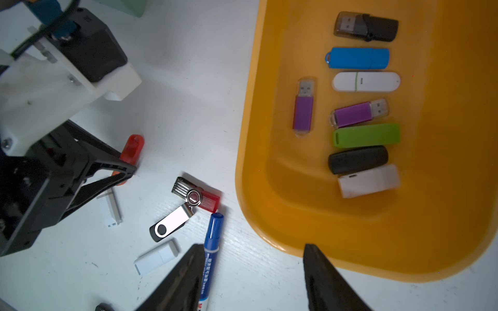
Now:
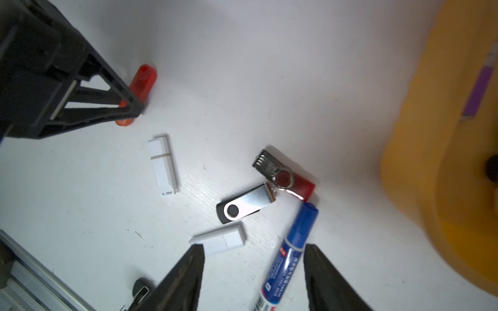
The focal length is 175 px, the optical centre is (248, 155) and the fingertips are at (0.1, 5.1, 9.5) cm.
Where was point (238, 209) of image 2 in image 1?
[165, 227]
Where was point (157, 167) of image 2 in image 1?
[102, 205]
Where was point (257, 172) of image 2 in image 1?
[176, 195]
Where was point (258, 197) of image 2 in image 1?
[179, 215]
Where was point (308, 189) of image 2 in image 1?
[215, 201]
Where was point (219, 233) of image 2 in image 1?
[156, 250]
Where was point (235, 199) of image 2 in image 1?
[162, 219]
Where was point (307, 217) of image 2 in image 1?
[214, 223]
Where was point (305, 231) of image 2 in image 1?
[214, 236]
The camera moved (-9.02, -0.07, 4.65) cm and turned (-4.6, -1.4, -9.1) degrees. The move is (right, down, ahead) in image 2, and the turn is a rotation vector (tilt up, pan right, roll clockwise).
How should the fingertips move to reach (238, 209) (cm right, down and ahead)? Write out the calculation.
Same point in image 1: (165, 227)
Lens distortion: small
With the camera's turn undone = (165, 227) rotated by (4.6, 1.4, 9.1) degrees = (163, 197)
Shift in x = 163 - 238 = -75 px
Pixels from centre = 163 - 248 = -85 px
Depth = (focal length × move right - pixels from centre × move ahead) / shift = (175 × (-9.02) - (-85) × 4.65) / (-75) = (-1578.5 - (-395.25)) / (-75) = -1183.25 / (-75) = 15.8 cm
Right of the camera ≈ -0.9 cm
Down from the camera ≈ 4.6 cm
Offset = (right, down, depth) - fingertips = (-0.9, 4.6, 15.8) - (0.1, 5.1, 9.5) = (-1.0, -0.5, 6.3) cm
Between the fingers? no
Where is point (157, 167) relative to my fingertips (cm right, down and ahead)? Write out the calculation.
Same point in image 1: (102, 205)
Lens distortion: small
With the camera's turn undone = (102, 205) rotated by (4.6, 1.4, 9.1) degrees = (106, 167)
Shift in x = 106 - 157 = -51 px
Pixels from centre = 106 - 248 = -142 px
Depth = (focal length × move right - pixels from centre × move ahead) / shift = (175 × (-9.02) - (-142) × 4.65) / (-51) = (-1578.5 - (-660.3)) / (-51) = -918.2 / (-51) = 18.0 cm
Right of the camera = (x - centre x) × depth / focal length = (157 - 248) × 18.0 / 175 = -9.4 cm
Down from the camera = (y - centre y) × depth / focal length = (167 - 155) × 18.0 / 175 = 1.2 cm
Offset = (right, down, depth) - fingertips = (-9.4, 1.2, 18.0) - (0.1, 5.1, 9.5) = (-9.5, -3.9, 8.5) cm
Between the fingers? no
